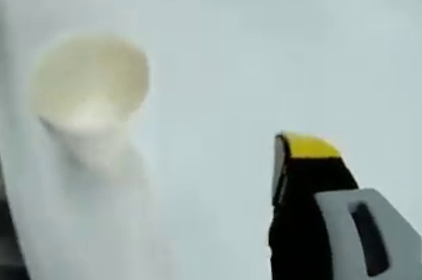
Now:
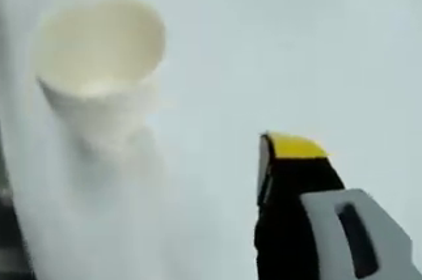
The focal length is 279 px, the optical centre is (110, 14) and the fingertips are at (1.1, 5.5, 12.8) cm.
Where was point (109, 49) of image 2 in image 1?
[99, 84]
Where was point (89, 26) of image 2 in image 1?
[81, 64]
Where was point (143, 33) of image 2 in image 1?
[130, 71]
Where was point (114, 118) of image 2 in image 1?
[105, 144]
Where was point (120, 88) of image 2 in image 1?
[110, 121]
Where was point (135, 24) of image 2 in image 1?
[123, 63]
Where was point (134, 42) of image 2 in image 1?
[121, 79]
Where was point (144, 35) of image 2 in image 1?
[131, 73]
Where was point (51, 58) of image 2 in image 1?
[47, 92]
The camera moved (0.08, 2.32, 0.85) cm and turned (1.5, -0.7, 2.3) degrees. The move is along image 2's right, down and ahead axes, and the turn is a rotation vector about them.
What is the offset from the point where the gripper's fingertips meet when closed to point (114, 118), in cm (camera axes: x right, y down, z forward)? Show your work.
In image 1: (105, 144)
Lens distortion: too large to triangulate
Depth by eye ≈ 13.6 cm
Right of the camera ≈ 0.2 cm
Down from the camera ≈ 5.4 cm
From the fingertips = (right, down, depth) - fingertips = (0.2, 5.4, 13.6) - (1.1, 5.5, 12.8) = (-0.9, -0.1, 0.8) cm
Between the fingers? maybe
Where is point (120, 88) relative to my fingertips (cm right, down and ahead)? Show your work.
In image 1: (110, 121)
Lens distortion: too large to triangulate
Depth by eye ≈ 12.2 cm
Right of the camera ≈ 0.5 cm
Down from the camera ≈ 3.4 cm
From the fingertips = (right, down, depth) - fingertips = (0.5, 3.4, 12.2) - (1.1, 5.5, 12.8) = (-0.6, -2.1, -0.6) cm
Between the fingers? no
